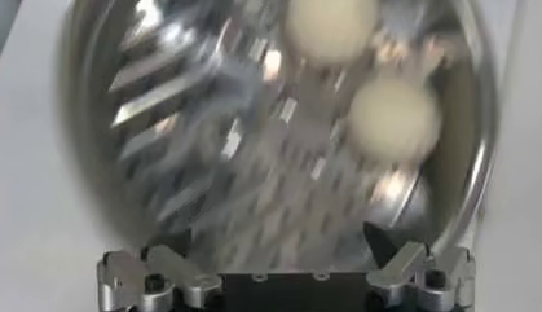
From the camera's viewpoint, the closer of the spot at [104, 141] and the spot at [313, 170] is the spot at [104, 141].
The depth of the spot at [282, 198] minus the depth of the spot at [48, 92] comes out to -95 mm.
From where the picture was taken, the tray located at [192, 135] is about 312 mm away.
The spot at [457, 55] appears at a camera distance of 337 mm.
